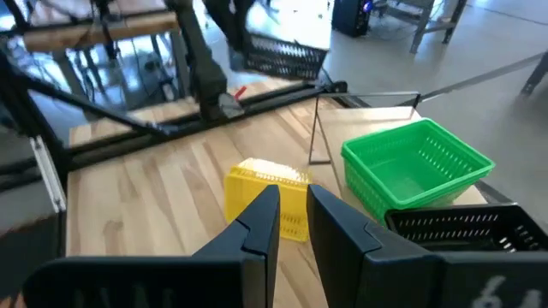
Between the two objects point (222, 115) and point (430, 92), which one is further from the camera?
point (430, 92)

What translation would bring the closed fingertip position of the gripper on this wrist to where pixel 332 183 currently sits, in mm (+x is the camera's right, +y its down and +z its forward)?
(119, 44, 494)

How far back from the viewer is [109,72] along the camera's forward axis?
8.036 ft

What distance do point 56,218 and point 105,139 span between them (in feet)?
0.730

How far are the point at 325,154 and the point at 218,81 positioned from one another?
1.018 feet

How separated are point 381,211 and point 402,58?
3366mm

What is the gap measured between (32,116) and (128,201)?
0.239m

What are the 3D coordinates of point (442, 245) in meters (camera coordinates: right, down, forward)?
(0.197, 0.106, 0.322)

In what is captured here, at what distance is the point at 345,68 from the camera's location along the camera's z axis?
302.6 centimetres

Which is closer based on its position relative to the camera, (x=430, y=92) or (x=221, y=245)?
(x=221, y=245)

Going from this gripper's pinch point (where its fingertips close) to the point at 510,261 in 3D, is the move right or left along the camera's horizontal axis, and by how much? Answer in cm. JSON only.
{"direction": "right", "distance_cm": 2.1}

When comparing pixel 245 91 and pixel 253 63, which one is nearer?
pixel 253 63

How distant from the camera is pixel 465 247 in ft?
1.047

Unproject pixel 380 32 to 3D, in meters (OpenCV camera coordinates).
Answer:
(1.481, -1.671, 3.804)

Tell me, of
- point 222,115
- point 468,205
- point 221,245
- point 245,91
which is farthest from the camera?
point 245,91

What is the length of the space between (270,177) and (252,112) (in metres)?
0.370

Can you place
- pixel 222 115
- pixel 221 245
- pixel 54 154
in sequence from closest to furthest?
pixel 221 245 → pixel 54 154 → pixel 222 115

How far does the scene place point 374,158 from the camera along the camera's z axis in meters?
0.401

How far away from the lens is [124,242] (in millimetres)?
505

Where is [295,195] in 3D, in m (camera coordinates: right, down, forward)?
(0.038, 0.066, 0.449)

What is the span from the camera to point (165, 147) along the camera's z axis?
70.0 cm

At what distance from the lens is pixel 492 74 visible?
9.533 feet

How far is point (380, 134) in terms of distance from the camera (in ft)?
1.263

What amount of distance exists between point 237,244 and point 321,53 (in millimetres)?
448

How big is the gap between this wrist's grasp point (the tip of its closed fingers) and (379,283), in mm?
56

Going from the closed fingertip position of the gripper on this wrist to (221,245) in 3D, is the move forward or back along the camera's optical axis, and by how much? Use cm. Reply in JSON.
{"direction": "back", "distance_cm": 4.7}

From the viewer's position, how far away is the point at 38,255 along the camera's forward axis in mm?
491
